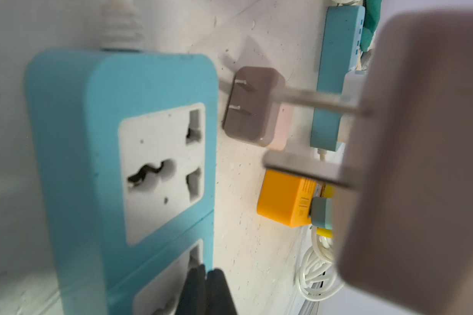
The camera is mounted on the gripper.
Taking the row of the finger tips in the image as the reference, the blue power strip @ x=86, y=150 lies above it.
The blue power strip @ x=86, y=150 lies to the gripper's left.
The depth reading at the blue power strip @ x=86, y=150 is 2 inches.
